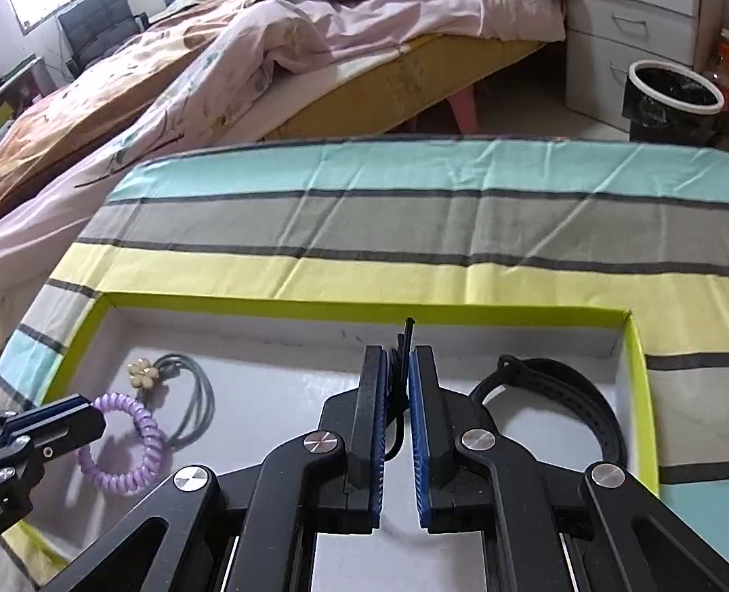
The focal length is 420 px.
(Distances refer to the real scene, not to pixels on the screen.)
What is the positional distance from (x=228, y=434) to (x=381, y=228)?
0.140 meters

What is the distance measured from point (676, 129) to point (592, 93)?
0.423m

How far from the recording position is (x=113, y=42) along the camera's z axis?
70.20 inches

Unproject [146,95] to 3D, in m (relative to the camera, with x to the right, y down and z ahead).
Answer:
(-0.462, -0.399, 0.708)

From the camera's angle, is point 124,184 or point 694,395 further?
point 124,184

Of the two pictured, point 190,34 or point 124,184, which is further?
point 190,34

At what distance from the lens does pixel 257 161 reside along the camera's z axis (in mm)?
311

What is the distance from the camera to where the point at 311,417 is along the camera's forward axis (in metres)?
0.177

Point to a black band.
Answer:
(573,397)

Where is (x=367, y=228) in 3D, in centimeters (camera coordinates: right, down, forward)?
(0.2, -3.9, 24.1)

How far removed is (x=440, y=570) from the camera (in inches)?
4.99

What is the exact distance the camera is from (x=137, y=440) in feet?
0.620

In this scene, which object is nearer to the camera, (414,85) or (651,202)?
(651,202)

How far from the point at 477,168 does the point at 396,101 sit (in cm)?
63.6

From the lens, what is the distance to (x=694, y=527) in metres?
0.102

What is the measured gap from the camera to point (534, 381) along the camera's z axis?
0.145m

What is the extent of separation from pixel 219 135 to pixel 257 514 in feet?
2.279

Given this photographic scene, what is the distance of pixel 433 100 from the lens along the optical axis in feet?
2.781
